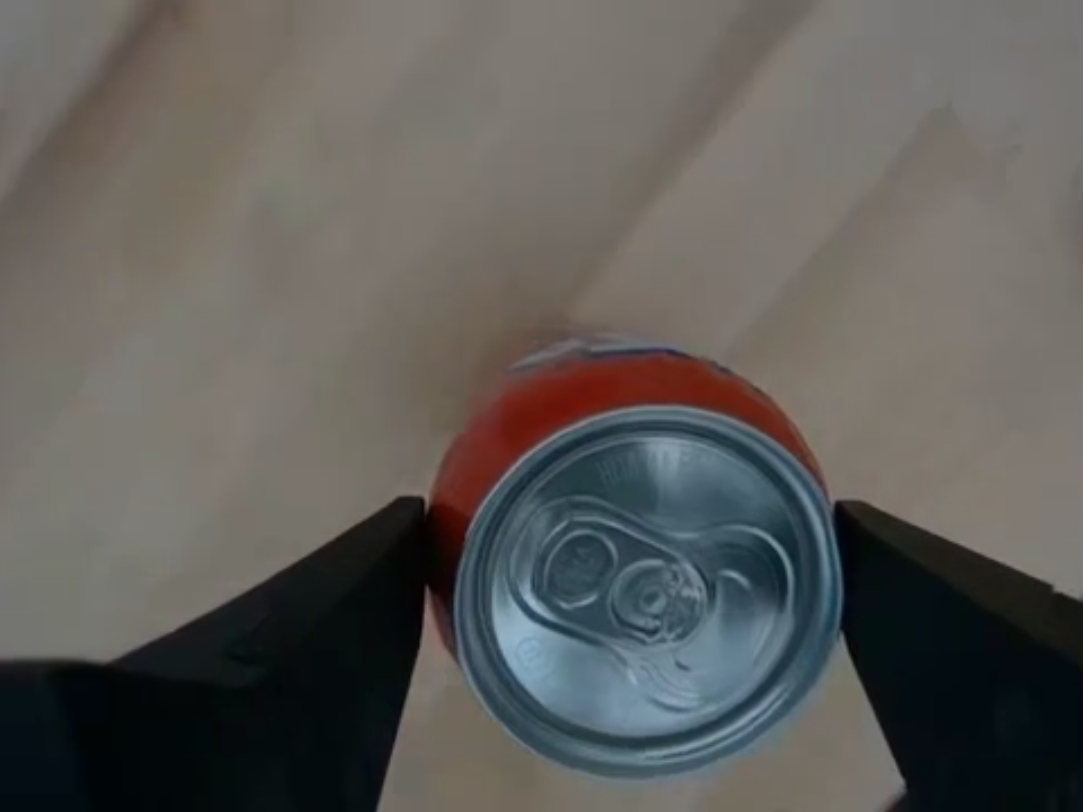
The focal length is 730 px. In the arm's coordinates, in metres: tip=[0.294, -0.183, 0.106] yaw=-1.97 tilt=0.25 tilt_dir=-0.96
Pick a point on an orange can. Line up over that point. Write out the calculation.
Orange can: pixel (630, 576)
Going straight down, the gripper lands at: (645, 540)
Error right in the picture ≈ -0.004 m
Error up in the picture ≈ -0.002 m
Picture right, in the arm's axes = (cos(yaw), sin(yaw)) = (cos(-1.97), sin(-1.97)) = (-0.389, -0.921)
Picture up, in the arm's axes = (-sin(yaw), cos(yaw)) = (0.921, -0.389)
Move = error right × picture right + error up × picture up = -0.004 × (-0.389, -0.921) + (-0.002) × (0.921, -0.389) = (0.000, 0.004) m
Goal = tip + move = (0.294, -0.183) + (0.000, 0.004) = (0.294, -0.179) m
Length of the move = √(0.000² + 0.004²) = 0.004 m
Lined up before the move (within 0.02 m)? 0.004 < 0.02, so yes
